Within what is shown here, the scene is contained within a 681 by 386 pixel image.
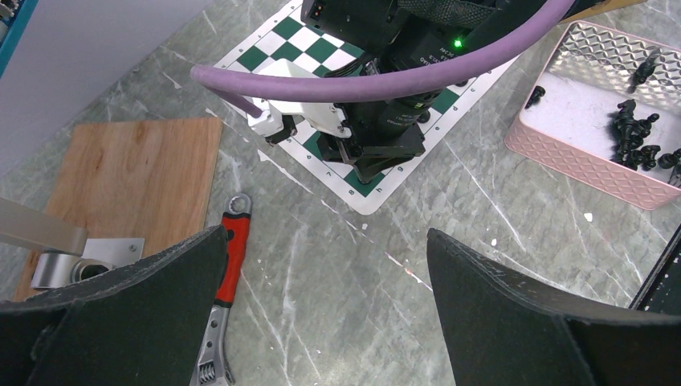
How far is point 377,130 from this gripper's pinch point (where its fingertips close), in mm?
156

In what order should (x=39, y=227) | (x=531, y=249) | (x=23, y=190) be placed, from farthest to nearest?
(x=23, y=190)
(x=531, y=249)
(x=39, y=227)

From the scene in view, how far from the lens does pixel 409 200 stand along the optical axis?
40.7cm

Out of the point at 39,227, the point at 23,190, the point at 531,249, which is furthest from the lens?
the point at 23,190

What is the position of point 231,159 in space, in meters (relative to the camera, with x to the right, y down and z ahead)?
(-0.143, -0.047, 0.458)

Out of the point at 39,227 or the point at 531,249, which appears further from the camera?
the point at 531,249

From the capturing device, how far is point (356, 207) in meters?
0.411

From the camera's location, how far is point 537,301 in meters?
0.075

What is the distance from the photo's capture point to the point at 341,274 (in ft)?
1.264

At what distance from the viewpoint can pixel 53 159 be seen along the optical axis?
493 mm

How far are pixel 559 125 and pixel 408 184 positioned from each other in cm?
19.6

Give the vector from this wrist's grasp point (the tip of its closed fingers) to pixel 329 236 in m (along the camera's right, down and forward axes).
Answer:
(-0.005, 0.031, 0.254)

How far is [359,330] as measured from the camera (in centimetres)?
36.2

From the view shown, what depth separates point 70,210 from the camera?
44.7cm

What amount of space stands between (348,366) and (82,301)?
0.325 m

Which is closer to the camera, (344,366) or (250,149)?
(344,366)

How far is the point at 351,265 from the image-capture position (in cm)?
38.7

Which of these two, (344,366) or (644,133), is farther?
(644,133)

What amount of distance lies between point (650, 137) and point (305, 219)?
41.2cm

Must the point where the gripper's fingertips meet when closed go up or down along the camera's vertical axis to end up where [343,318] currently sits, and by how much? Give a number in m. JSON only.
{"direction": "down", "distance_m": 0.114}

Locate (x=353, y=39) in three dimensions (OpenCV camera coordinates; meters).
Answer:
(0.009, -0.099, 0.220)

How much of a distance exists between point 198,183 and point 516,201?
38.2cm

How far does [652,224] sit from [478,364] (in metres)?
0.399

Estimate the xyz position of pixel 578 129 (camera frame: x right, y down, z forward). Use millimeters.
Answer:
(286, -79, 411)

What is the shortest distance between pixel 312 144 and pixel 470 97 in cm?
21.4

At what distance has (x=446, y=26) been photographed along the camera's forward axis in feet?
0.682

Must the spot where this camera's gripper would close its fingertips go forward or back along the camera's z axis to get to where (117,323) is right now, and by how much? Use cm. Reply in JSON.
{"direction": "back", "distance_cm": 7.3}
